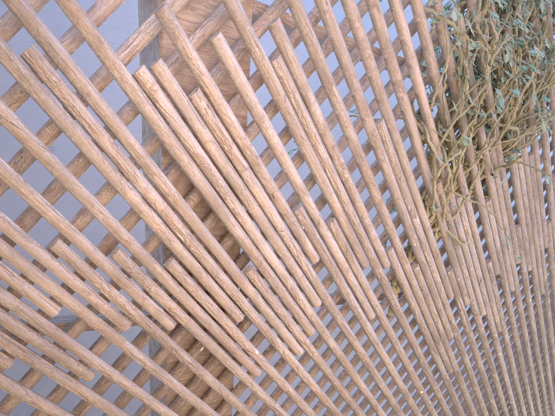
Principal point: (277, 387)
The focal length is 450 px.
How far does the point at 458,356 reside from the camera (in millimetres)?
2343

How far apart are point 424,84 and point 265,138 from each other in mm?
708

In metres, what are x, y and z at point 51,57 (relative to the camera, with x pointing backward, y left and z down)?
(-0.85, 0.43, -0.63)

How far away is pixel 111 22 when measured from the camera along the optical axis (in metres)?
2.10

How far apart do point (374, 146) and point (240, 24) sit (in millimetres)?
551

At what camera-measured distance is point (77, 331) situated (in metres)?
1.12

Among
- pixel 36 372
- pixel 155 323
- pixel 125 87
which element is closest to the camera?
pixel 125 87

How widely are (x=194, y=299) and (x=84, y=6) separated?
175 cm

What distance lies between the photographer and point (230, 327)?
4.35ft

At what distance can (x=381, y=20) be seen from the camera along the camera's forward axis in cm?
124

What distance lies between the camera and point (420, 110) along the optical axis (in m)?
1.48

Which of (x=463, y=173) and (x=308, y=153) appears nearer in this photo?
(x=308, y=153)

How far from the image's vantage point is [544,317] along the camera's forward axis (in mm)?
2812

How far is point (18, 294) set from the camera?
102cm

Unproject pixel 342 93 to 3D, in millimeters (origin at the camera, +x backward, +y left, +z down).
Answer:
(-2816, -409, -1856)

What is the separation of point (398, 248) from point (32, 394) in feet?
4.26

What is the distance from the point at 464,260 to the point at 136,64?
6.11 ft

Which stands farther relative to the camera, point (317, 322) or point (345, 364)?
point (345, 364)

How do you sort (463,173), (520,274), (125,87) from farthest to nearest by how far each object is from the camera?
(520,274) > (463,173) > (125,87)

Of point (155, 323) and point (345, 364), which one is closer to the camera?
point (155, 323)

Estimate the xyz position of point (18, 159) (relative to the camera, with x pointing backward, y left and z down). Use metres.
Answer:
(-0.92, 0.54, -0.47)

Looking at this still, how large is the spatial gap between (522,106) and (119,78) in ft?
5.20

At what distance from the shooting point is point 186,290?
1220 mm
